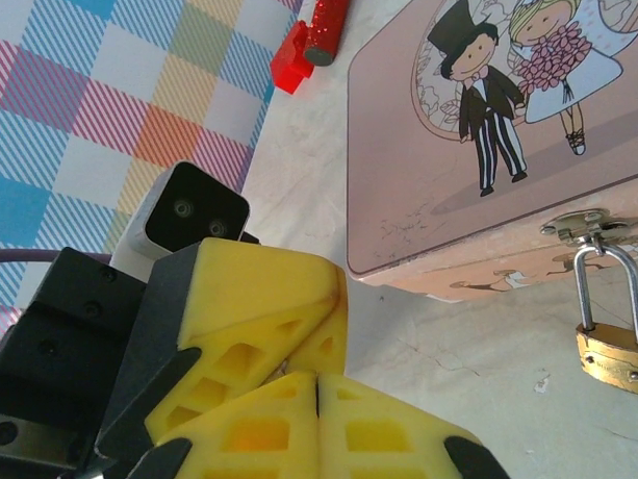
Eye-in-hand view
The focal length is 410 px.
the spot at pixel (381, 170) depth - 10 inches
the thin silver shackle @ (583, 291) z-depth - 7 inches
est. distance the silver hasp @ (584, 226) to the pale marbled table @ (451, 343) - 5 inches
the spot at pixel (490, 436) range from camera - 9 inches
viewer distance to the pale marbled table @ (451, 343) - 11 inches
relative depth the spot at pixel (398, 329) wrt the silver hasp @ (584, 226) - 6 inches
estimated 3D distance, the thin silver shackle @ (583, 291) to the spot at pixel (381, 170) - 5 inches
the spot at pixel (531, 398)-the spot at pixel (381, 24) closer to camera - The spot at pixel (531, 398)
